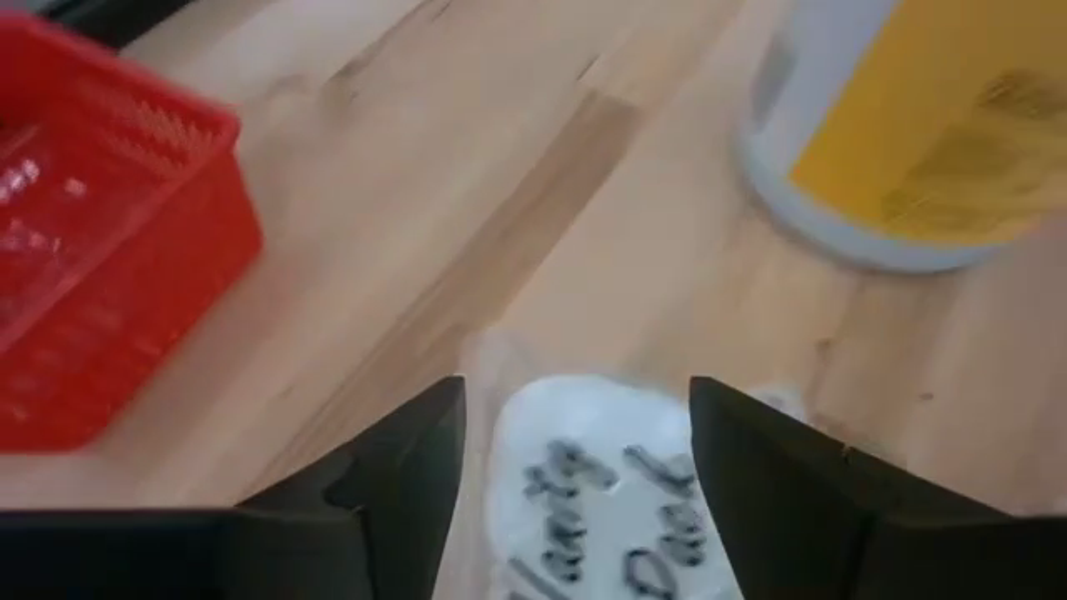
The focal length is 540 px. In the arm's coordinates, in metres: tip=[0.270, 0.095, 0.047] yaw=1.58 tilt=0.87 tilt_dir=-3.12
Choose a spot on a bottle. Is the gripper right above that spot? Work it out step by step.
Bottle: at (902, 149)
Where the gripper would land: (576, 466)
Gap right in the picture ≈ 0.092 m
Gap up in the picture ≈ 0.073 m
Picture right, in the arm's axes = (cos(yaw), sin(yaw)) = (cos(1.58), sin(1.58)) = (-0.009, 1.000)
Picture up, in the arm's axes = (-sin(yaw), cos(yaw)) = (-1.000, -0.009)
Move = gap right * picture right + gap up * picture up = 0.092 * (-0.009, 1.000) + 0.073 * (-1.000, -0.009) = (-0.074, 0.091) m
Goal = tip + move = (0.270, 0.095) + (-0.074, 0.091) = (0.196, 0.186) m
Length of the move = sqrt((-0.074)^2 + 0.091^2) = 0.117 m
Lined up (within 0.02 m)? 0.117 >= 0.02, so no
